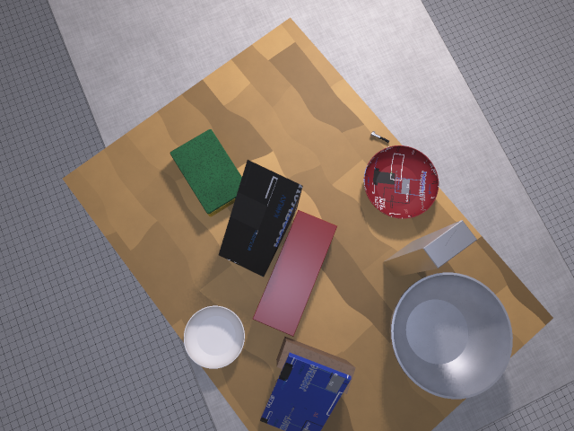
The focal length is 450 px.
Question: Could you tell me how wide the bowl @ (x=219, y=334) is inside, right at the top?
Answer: 8.0 cm

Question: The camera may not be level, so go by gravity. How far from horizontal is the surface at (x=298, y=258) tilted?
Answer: 0 deg

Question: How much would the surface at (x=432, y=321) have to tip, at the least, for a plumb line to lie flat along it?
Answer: 90 deg

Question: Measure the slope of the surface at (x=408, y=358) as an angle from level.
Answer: 48 deg

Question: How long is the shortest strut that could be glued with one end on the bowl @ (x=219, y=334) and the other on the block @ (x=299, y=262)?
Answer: 1.6 cm

